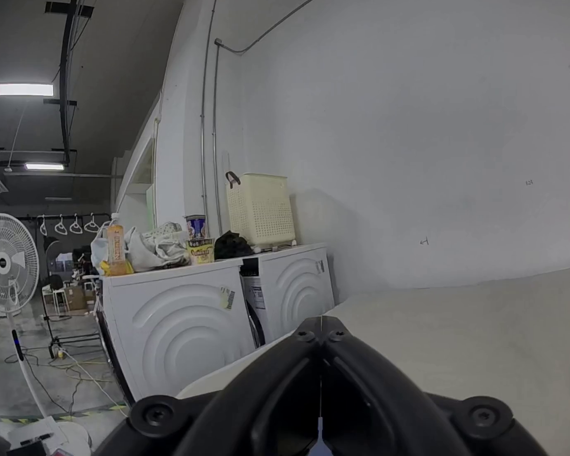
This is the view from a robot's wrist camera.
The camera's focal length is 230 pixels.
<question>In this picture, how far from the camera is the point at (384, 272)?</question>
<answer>About 134.0 cm.</answer>
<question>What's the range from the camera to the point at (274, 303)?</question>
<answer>About 109.1 cm.</answer>
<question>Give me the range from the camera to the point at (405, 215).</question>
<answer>About 122.8 cm.</answer>
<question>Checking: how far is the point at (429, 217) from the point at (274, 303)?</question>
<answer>About 94.2 cm.</answer>
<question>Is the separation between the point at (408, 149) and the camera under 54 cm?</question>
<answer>No.</answer>
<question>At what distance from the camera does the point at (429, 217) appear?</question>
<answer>About 112.7 cm.</answer>
